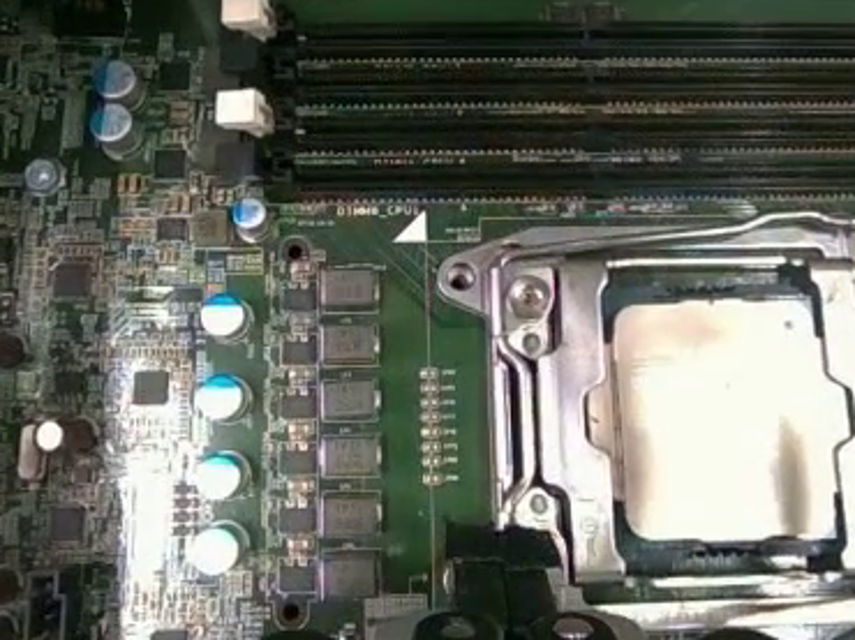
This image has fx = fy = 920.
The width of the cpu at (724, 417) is 0.050 metres.
